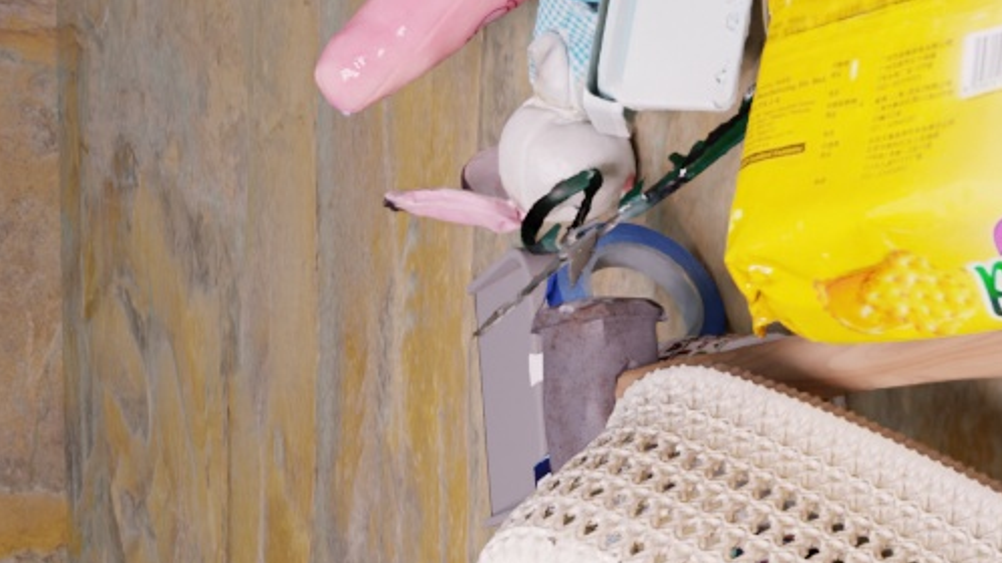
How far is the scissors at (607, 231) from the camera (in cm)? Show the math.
Edges: (474, 330), (727, 330)
Real size parallel to the image plane ≈ 12.5 cm
Size in the image = 727 − 474 = 253 px
Focal length ≈ 1850 px
Distance from the camera = focal length × real size ÷ size in the image = 1850 × 12.5 ÷ 253 = 91.4 cm
